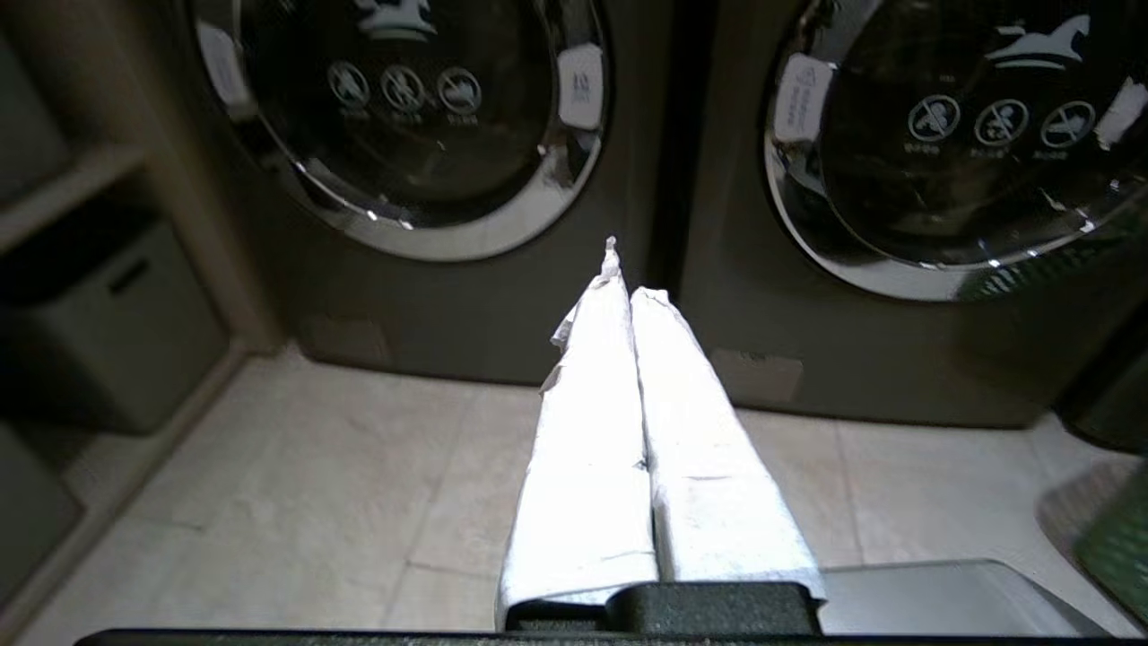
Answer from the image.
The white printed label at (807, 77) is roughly 58mm across.
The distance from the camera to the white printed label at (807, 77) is 684mm.
